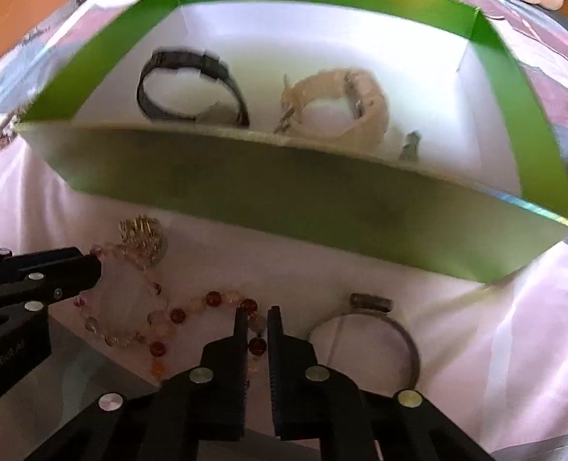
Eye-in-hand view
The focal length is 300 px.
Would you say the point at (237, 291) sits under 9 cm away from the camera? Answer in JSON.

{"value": false}

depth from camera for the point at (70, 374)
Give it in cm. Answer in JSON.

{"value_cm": 12.2}

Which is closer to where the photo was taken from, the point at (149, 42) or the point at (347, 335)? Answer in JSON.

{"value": "point at (347, 335)"}

